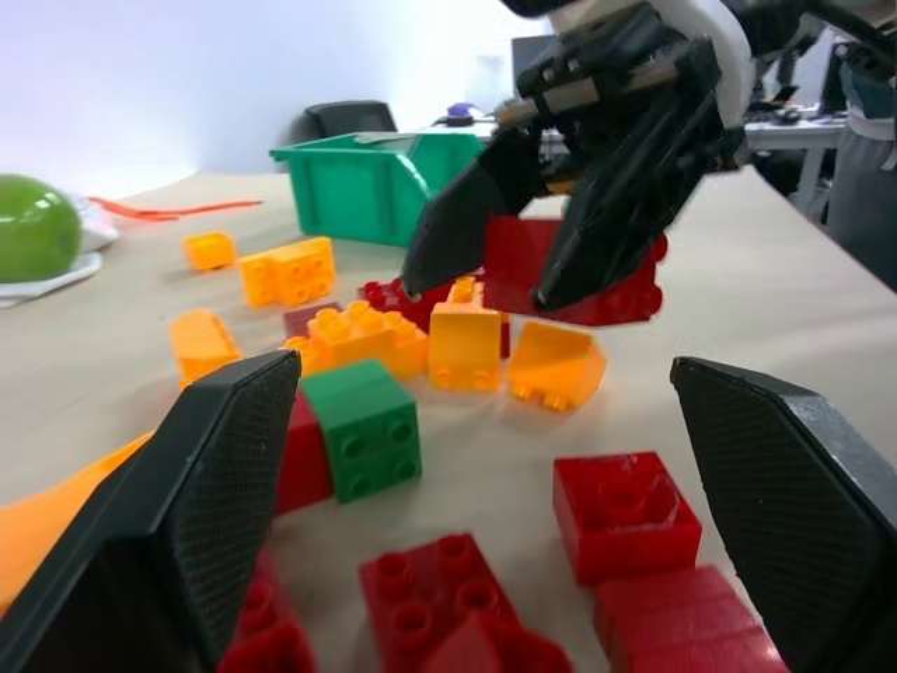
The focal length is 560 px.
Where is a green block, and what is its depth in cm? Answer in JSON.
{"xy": [366, 412], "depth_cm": 17.0}
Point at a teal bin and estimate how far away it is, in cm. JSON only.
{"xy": [362, 185], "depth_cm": 43.5}
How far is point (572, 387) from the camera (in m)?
0.215
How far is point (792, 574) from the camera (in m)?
0.069
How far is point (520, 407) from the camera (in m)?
0.224
